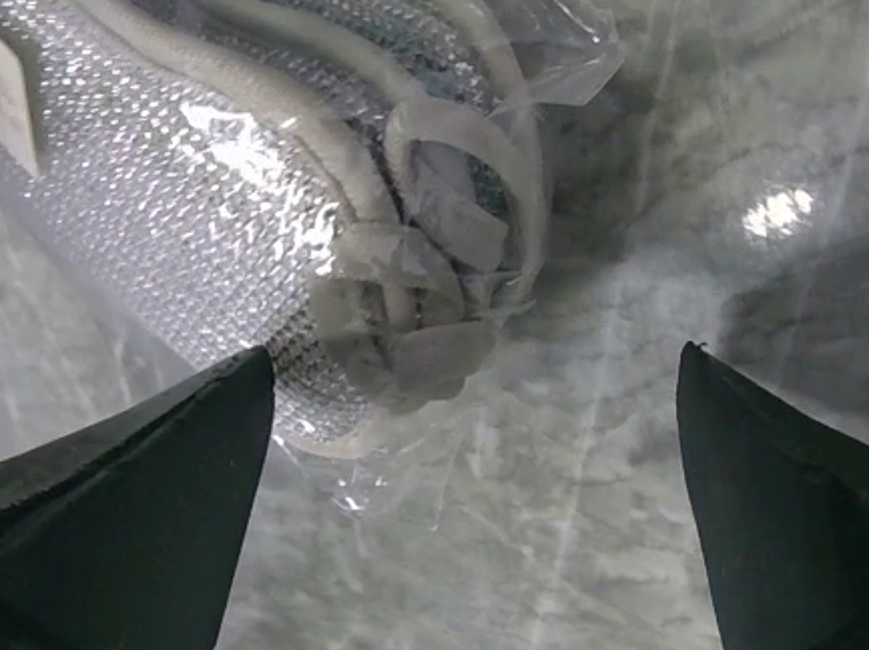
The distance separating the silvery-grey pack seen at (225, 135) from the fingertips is 2.4 in.
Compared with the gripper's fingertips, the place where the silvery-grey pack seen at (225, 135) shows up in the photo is higher.
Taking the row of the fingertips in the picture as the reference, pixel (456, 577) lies below it.
